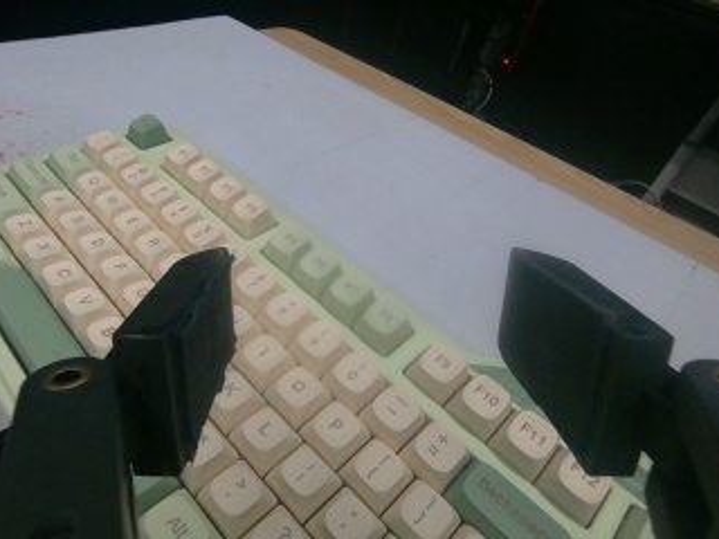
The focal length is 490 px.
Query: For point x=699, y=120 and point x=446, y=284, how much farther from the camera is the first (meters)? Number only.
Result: 1.047
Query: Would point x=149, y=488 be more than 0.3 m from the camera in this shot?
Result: No.
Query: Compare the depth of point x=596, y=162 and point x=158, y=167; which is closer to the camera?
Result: point x=158, y=167
